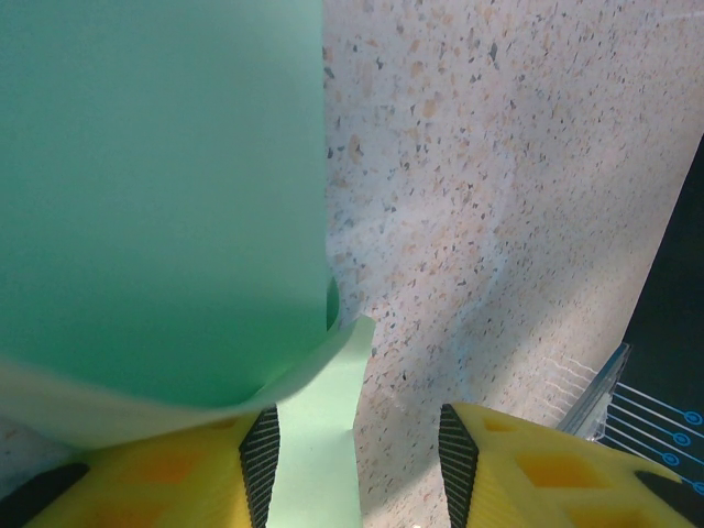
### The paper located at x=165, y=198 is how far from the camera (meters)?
0.061 meters

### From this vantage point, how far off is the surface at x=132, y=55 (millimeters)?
53 millimeters

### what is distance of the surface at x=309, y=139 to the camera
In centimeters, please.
7.6 centimeters

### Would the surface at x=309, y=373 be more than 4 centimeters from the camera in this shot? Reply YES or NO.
YES

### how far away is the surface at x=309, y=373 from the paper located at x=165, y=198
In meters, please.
0.049 meters

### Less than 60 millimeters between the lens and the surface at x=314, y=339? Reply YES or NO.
NO

